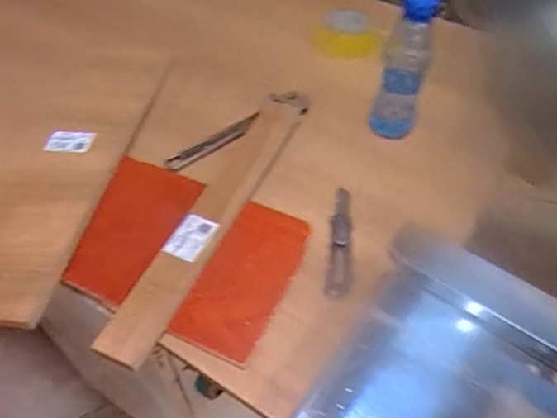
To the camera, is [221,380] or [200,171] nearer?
[221,380]

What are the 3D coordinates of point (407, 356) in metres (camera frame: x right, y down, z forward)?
(0.113, 0.129, 0.427)

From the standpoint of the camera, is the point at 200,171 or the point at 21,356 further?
the point at 21,356

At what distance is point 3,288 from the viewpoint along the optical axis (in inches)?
20.57

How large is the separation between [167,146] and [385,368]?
1.571ft

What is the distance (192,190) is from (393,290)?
0.949 feet

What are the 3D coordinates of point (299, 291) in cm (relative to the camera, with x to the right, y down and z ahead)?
(2.4, 9.3, 55.1)

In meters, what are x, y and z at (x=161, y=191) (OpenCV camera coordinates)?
(-0.148, -0.022, 0.619)

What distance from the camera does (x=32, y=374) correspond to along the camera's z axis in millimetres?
1315

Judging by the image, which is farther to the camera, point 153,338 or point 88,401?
point 88,401

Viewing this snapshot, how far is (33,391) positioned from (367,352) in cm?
119.7

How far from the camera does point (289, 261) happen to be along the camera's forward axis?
22.58 inches

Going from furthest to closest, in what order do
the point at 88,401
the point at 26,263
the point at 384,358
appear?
the point at 88,401 > the point at 26,263 > the point at 384,358

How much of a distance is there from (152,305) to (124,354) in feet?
0.200

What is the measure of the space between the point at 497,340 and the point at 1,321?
0.480 m

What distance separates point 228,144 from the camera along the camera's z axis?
70.2cm

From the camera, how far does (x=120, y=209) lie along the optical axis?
59.6cm

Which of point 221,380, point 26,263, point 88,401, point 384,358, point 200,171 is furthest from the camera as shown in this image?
point 88,401

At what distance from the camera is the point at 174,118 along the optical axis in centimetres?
73.1

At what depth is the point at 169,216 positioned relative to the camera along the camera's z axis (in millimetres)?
608

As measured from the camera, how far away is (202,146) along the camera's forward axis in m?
0.691

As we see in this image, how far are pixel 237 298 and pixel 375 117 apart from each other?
1.107 feet

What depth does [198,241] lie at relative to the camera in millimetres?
570
